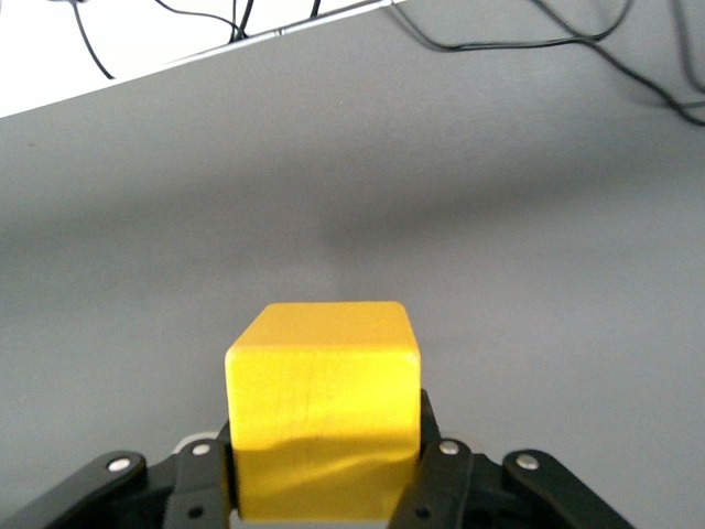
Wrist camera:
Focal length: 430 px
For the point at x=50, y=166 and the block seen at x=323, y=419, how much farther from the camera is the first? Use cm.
Depth-wise, the point at x=50, y=166 exceeds the block seen at x=323, y=419 by 28.1 cm.
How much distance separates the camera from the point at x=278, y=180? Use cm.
The camera's distance to the point at x=278, y=180 comes out to 37.7 cm.
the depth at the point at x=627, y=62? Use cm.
The distance between the lens and the point at x=627, y=62 is 34.4 cm.
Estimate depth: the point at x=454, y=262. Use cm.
Along the camera's viewing axis, the point at x=454, y=262 is 37.3 cm out.
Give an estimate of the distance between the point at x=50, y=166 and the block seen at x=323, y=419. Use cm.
Between the point at x=50, y=166 and the block seen at x=323, y=419, the distance is 41.6 cm.
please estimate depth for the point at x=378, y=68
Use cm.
From the lens, the point at x=378, y=68 is about 36.0 cm away.
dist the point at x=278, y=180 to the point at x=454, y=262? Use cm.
The point at x=278, y=180 and the point at x=454, y=262 sit about 17.1 cm from each other.
